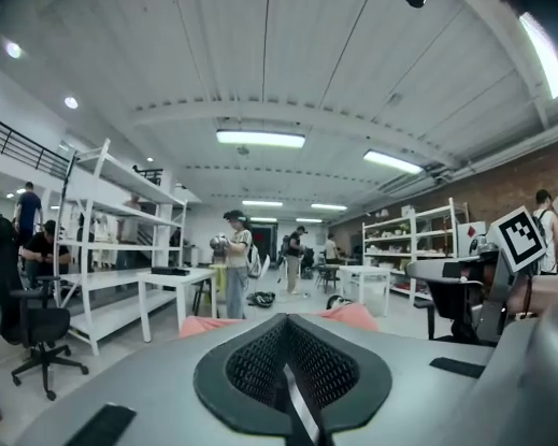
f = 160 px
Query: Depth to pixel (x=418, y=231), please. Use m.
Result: 3.190 m
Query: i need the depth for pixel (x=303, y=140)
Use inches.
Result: 82.8 in
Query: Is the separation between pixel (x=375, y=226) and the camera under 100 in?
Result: No
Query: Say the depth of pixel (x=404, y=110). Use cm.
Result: 164.9 cm
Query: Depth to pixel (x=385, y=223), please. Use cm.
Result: 392.1 cm
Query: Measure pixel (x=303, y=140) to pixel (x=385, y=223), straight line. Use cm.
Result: 330.4 cm
